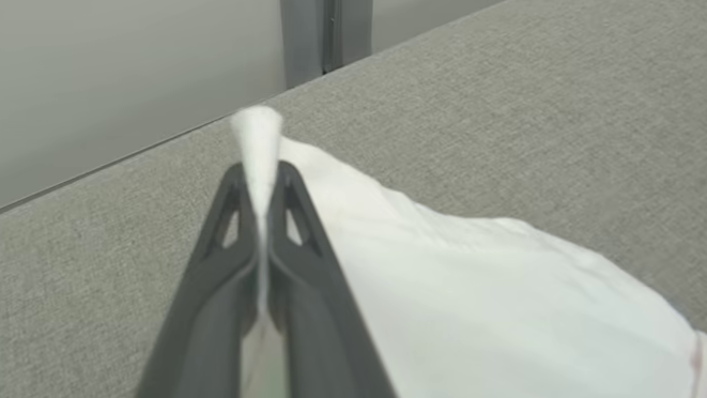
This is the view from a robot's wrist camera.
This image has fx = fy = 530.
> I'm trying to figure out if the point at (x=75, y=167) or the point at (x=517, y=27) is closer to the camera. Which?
point at (x=517, y=27)
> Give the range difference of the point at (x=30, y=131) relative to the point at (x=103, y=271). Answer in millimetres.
274
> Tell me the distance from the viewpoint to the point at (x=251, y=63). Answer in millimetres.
556
